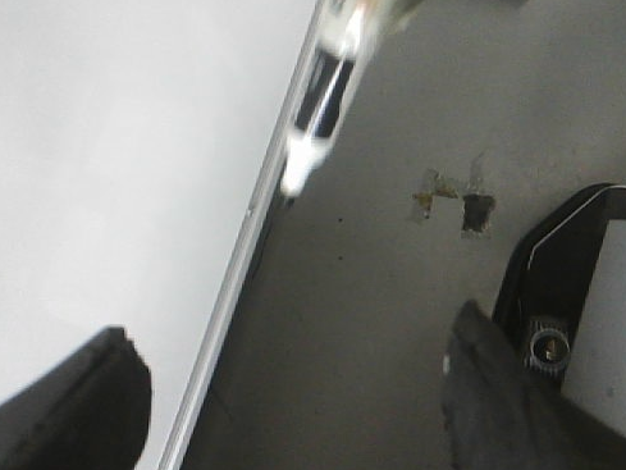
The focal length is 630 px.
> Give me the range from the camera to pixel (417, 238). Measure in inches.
About 41.2 inches
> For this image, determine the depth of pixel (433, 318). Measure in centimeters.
About 102.5 centimeters
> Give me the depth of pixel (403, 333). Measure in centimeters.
About 102.9 centimeters
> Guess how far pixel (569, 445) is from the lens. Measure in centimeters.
About 7.8 centimeters
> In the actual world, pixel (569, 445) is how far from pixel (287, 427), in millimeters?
About 1002 millimeters
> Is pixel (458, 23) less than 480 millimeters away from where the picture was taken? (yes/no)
No
